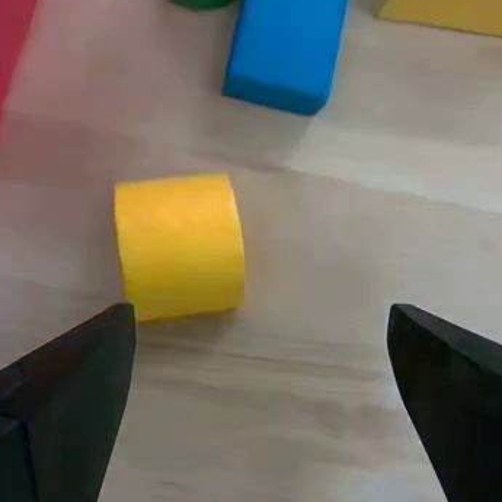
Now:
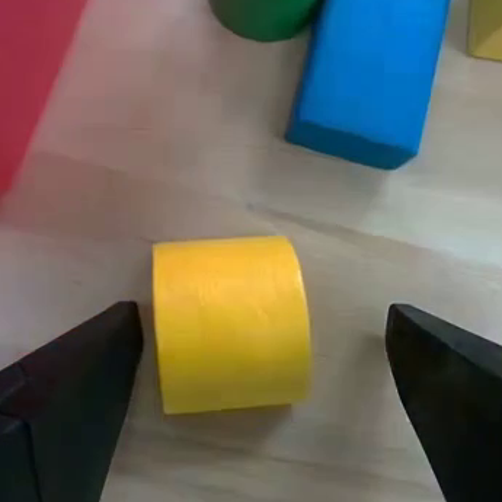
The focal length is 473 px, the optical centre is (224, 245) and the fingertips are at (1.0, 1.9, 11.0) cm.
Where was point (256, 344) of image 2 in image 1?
[201, 262]
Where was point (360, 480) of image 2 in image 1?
[297, 369]
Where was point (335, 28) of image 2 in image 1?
out of view
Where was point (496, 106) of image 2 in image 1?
[400, 59]
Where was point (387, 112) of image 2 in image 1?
[303, 65]
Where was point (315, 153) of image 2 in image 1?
[245, 103]
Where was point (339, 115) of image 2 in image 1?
[264, 69]
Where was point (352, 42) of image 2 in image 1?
[272, 9]
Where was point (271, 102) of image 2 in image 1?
[209, 63]
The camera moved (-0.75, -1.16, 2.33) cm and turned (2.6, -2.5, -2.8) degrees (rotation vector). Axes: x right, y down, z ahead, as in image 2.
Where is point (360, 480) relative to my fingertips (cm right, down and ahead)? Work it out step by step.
Match in image 1: (297, 369)
Lens distortion: small
Without the rotation = (297, 369) rotated by (-2.6, 2.5, 2.8) degrees = (313, 397)
Parallax in y = 397 − 480 = -83 px
Pixels from centre = 397 − 245 = 152 px
Depth = (focal length × move down − pixels from centre × move ahead) ÷ parallax = (473 × (-1.16) − 152 × 2.33) ÷ (-83) = (-548.68 − 354.16) ÷ (-83) = -902.84 ÷ (-83) = 10.9 cm
Right of the camera = (x − centre x) × depth ÷ focal length = (360 − 224) × 10.9 ÷ 473 = 3.1 cm
Down from the camera = (y − centre y) × depth ÷ focal length = (480 − 245) × 10.9 ÷ 473 = 5.4 cm
Offset = (right, down, depth) − fingertips = (3.1, 5.4, 10.9) − (1.0, 1.9, 11.0) = (2.1, 3.5, -0.1) cm
Is that point where the fingertips would close? no
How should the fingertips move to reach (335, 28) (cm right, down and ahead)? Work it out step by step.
Match in image 1: out of view, so can't triangulate
Depth by eye ≈ 10.3 cm
Right of the camera = (x − centre x) × depth ÷ focal length = (335 − 224) × 10.3 ÷ 473 = 2.4 cm
Down from the camera = (y − centre y) × depth ÷ focal length = (28 − 245) × 10.3 ÷ 473 = -4.7 cm
Offset = (right, down, depth) − fingertips = (2.4, -4.7, 10.3) − (1.0, 1.9, 11.0) = (1.4, -6.6, -0.7) cm
Is that point where the fingertips would close? no
